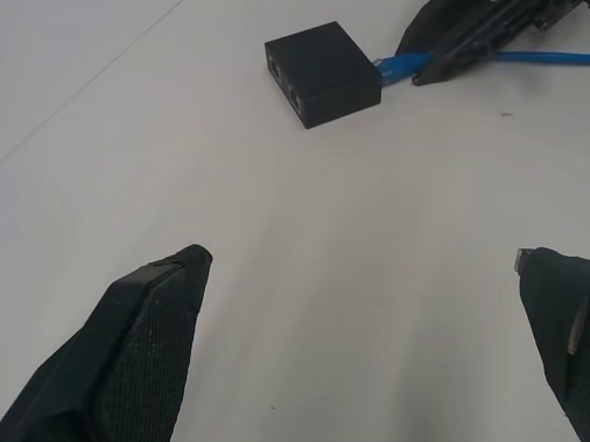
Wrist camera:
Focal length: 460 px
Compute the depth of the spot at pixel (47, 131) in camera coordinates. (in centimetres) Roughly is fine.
I'd estimate 26 centimetres.
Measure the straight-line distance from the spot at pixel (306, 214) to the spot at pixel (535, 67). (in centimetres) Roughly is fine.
Straight line: 16 centimetres.
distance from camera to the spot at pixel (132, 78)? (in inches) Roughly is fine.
Looks like 11 inches.
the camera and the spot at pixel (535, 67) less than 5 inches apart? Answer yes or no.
No
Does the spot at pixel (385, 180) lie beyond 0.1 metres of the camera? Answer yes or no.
Yes
